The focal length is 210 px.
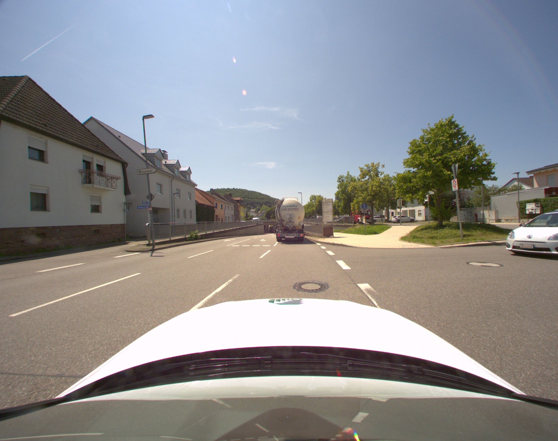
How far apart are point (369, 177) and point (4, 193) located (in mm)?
33473

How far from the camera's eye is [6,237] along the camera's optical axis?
416 inches

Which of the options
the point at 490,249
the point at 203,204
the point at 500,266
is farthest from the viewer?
the point at 203,204

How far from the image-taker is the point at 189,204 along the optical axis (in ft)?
110

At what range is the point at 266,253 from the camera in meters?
10.5

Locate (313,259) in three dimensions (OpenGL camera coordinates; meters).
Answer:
(1.20, -1.57, -8.35)

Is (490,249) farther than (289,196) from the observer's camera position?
No

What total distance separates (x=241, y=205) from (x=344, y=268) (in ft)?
248

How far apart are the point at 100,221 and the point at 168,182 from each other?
39.2 feet

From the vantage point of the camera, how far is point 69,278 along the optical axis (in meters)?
5.90

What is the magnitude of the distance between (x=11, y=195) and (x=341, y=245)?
1838 cm

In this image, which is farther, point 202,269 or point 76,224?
point 76,224

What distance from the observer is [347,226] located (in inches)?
1237

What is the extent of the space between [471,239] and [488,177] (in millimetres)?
5951

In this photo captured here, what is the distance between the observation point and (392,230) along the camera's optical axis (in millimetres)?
20490

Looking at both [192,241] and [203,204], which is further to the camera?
[203,204]

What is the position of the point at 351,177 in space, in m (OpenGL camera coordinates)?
(12.44, 7.39, -37.65)

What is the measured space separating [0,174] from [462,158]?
2572cm

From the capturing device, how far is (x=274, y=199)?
1714cm

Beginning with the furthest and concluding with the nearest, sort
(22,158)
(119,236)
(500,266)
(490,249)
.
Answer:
(119,236) > (22,158) > (490,249) > (500,266)

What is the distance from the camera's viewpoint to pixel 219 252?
1116 centimetres

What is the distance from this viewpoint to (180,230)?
705 inches

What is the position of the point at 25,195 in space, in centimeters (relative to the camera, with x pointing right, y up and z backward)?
(-1404, 128, -1140)
